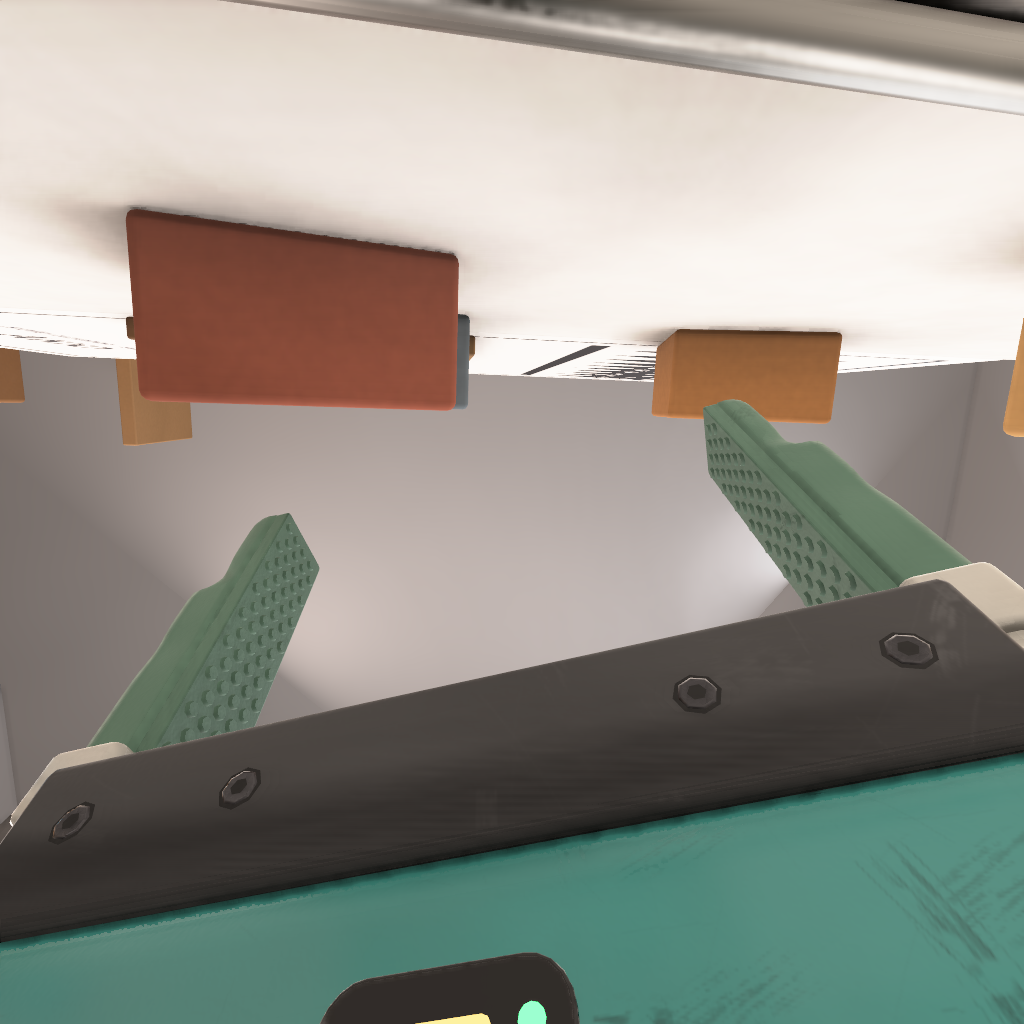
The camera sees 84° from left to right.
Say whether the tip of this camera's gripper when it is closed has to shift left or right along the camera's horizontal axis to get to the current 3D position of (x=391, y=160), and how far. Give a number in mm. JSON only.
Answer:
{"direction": "left", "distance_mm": 20}

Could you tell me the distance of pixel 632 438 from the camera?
2969 millimetres

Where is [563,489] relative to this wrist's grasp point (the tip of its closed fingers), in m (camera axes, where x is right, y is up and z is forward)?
(0.275, 0.113, 2.830)

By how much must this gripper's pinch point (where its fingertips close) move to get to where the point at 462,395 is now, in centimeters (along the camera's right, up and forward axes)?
(-2.3, 5.7, 15.1)

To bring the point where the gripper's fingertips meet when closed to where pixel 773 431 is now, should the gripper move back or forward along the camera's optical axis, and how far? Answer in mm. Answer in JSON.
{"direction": "back", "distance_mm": 29}

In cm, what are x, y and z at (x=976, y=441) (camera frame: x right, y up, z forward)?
(253.4, 38.5, 308.8)

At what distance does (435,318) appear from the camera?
0.586 ft

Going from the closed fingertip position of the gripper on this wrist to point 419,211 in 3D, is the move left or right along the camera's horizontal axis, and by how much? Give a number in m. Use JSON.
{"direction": "left", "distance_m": 0.019}

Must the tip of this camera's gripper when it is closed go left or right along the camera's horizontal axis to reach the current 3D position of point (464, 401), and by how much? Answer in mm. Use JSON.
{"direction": "left", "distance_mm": 22}

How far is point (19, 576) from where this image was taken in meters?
2.785

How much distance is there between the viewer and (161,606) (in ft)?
9.456

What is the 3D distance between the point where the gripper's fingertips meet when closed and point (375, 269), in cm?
7.9

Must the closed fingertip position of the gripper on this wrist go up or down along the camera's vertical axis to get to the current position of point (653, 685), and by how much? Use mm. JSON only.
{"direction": "down", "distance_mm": 24}

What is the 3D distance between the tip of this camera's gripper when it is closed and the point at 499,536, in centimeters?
284.5

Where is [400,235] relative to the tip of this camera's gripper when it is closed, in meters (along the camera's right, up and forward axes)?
(-0.028, 0.074, 0.009)

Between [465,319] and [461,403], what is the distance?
0.043m

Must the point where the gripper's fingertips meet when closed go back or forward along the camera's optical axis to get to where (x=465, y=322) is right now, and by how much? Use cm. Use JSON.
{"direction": "forward", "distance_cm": 14.5}

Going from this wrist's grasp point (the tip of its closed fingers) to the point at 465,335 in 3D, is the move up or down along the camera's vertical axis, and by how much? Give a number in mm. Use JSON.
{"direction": "up", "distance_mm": 88}
